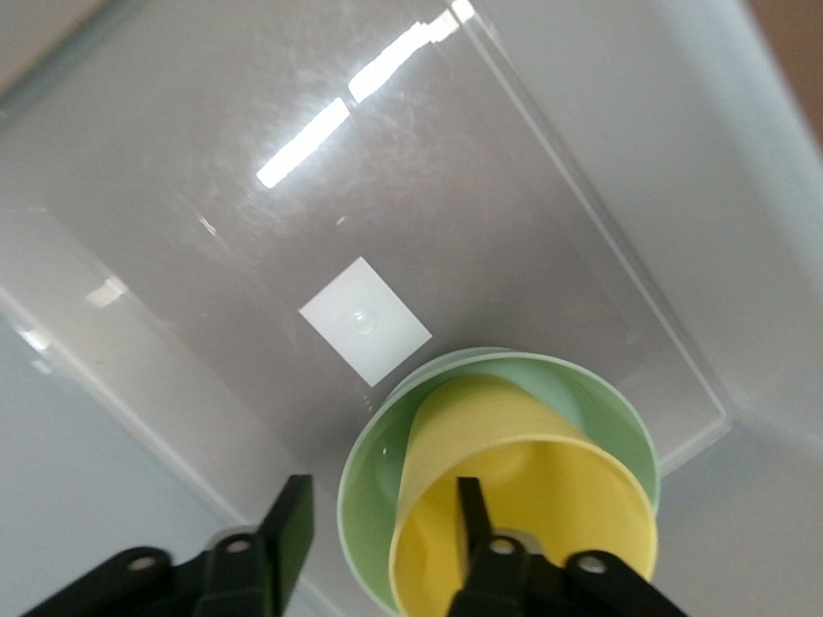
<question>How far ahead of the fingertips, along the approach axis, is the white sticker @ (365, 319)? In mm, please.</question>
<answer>About 50 millimeters.</answer>
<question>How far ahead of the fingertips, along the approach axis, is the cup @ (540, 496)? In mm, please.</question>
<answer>About 34 millimeters.</answer>
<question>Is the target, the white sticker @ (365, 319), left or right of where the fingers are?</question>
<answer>Left.</answer>
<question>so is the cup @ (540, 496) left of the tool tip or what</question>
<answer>Nope.</answer>
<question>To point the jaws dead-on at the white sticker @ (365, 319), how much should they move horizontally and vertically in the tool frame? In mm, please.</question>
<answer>Left by 11 millimeters / up by 56 millimeters.</answer>
